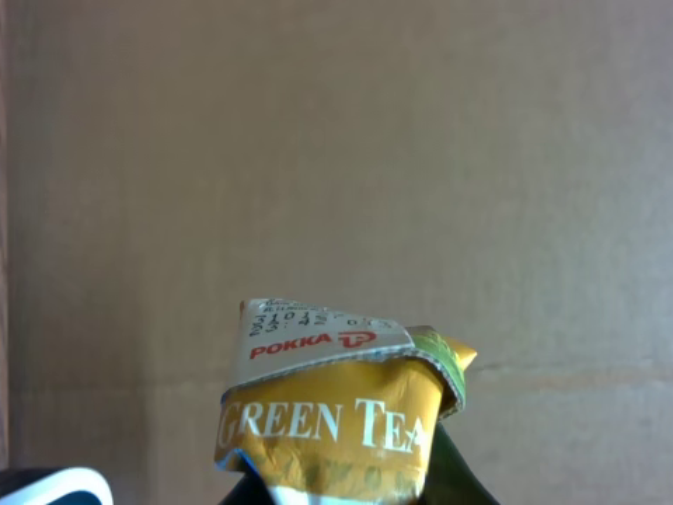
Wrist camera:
| the spot at pixel (404, 83) depth (from camera) (m) | 0.269 |
| the spot at pixel (428, 93) depth (from camera) (m) | 0.266 |
| the spot at pixel (567, 275) depth (from camera) (m) | 0.247 |
| the spot at pixel (533, 111) depth (from camera) (m) | 0.259 |
| the spot at pixel (554, 114) depth (from camera) (m) | 0.257 |
